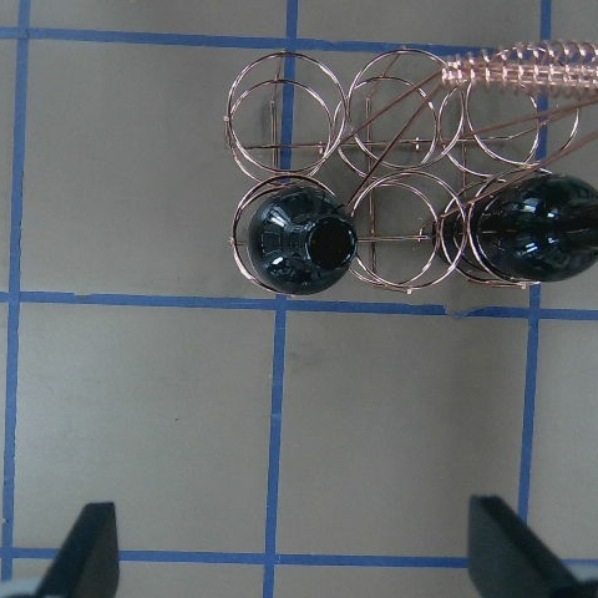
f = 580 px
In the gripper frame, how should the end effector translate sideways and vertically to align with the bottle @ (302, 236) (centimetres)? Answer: 1.6cm right, 7.8cm up.
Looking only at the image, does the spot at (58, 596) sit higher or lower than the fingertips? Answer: Lower.
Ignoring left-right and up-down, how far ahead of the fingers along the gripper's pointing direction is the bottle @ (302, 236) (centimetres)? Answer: Roughly 13.6cm.
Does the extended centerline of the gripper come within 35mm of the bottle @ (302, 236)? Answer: No.
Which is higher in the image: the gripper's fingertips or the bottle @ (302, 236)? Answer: The bottle @ (302, 236).
